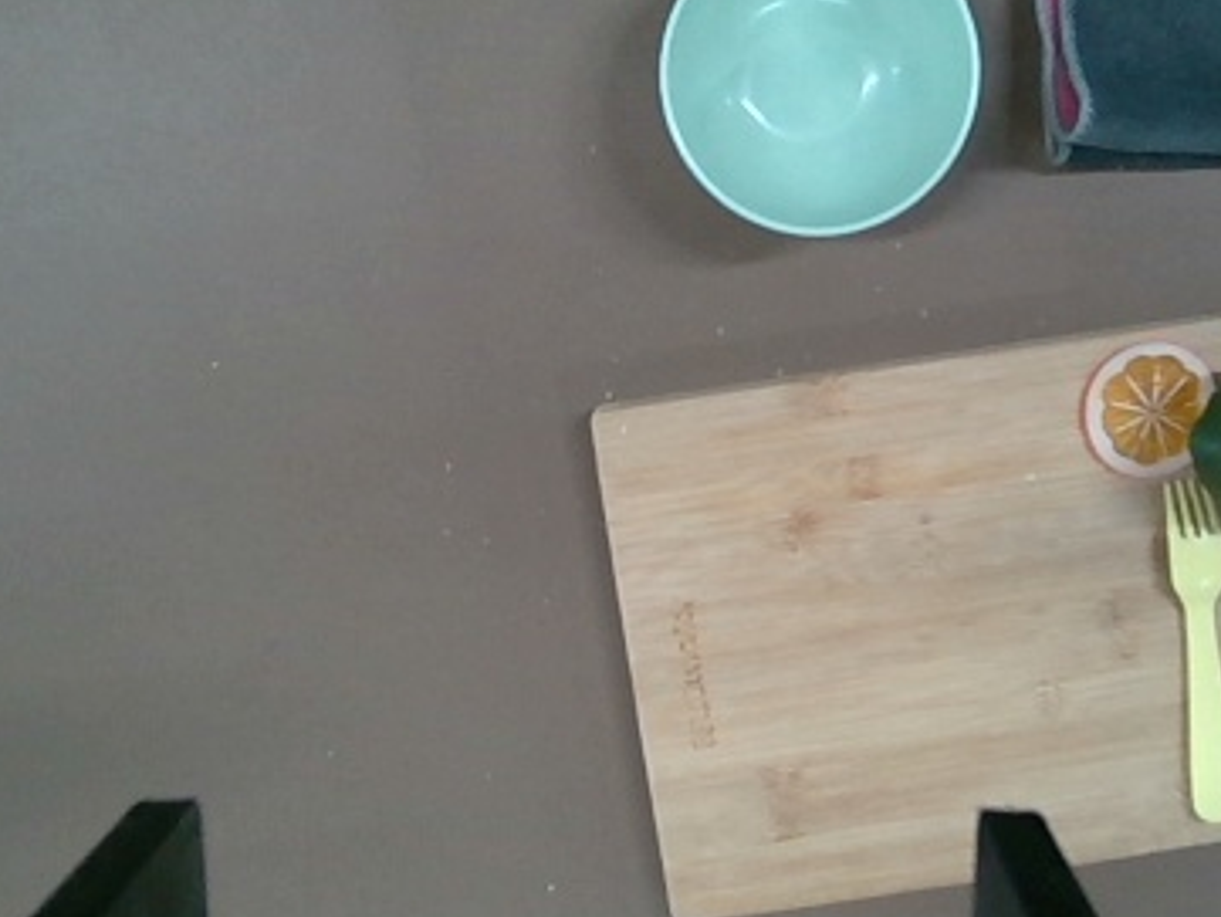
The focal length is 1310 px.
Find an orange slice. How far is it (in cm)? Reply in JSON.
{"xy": [1148, 390], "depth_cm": 54.7}
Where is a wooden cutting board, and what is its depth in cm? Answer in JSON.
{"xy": [901, 620], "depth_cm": 56.6}
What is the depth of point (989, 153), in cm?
54.8
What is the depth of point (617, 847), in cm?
59.2
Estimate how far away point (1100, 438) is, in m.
0.551
